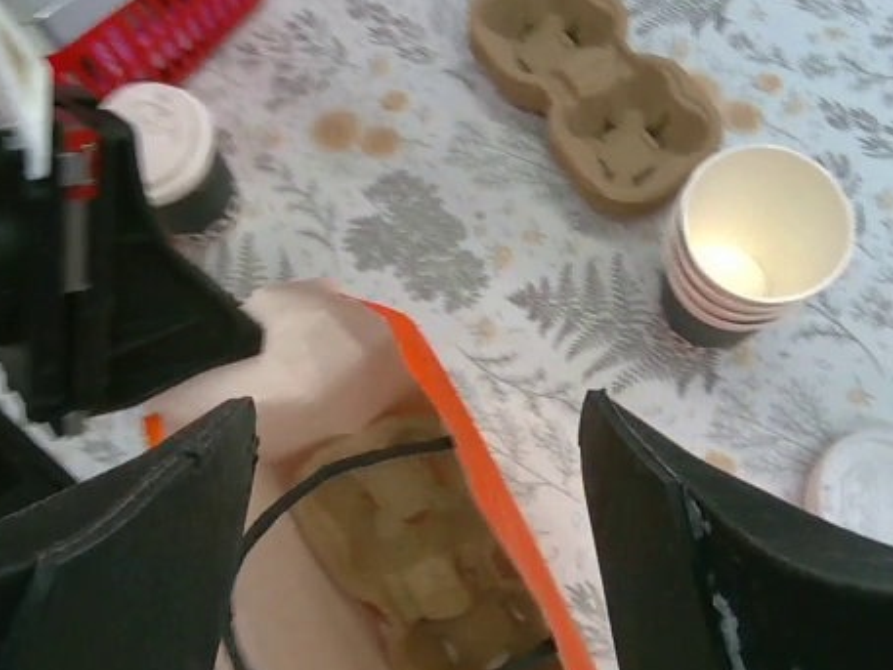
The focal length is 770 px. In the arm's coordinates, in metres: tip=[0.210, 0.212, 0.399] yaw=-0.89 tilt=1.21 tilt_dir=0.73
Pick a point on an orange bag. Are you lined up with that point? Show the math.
Orange bag: at (374, 602)
Going straight down, the gripper lands at: (493, 529)
Offset right in the picture ≈ -0.070 m
Offset up in the picture ≈ -0.040 m
Picture right, in the arm's axes = (cos(yaw), sin(yaw)) = (cos(-0.89), sin(-0.89)) = (0.629, -0.777)
Picture up, in the arm's axes = (-sin(yaw), cos(yaw)) = (0.777, 0.629)
Move = offset right · picture right + offset up · picture up = -0.070 · (0.629, -0.777) + (-0.040) · (0.777, 0.629) = (-0.075, 0.029) m
Target = tip + move = (0.210, 0.212) + (-0.075, 0.029) = (0.135, 0.241) m
Length of the move = √((-0.075)² + 0.029²) = 0.080 m
Lined up (within 0.02 m)? 0.080 ≥ 0.02, so no
